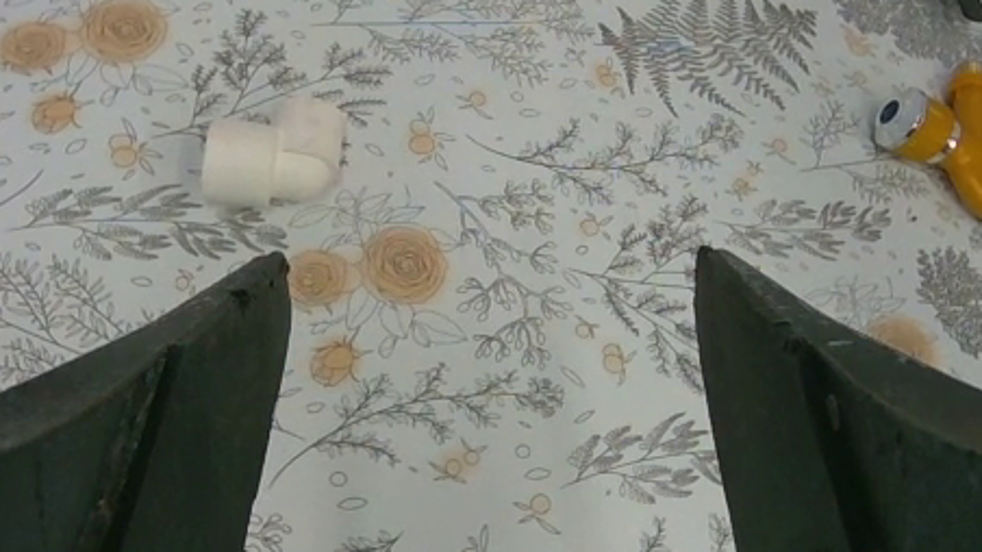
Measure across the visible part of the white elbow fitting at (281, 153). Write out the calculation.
Actual size ~ 5.8 cm
Edges: (205, 153), (340, 153)
Size in pixels = 340 - 205 = 135 px
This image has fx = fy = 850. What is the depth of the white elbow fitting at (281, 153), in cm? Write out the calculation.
Depth = focal length * actual size / size in pixels = 850 * 5.8 / 135 = 36.5 cm
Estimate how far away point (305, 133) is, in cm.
37.7
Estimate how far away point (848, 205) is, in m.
0.478
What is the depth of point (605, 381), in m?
0.392
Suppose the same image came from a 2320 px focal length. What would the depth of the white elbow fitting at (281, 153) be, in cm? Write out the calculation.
Depth = focal length * actual size / size in pixels = 2320 * 5.8 / 135 = 99.7 cm
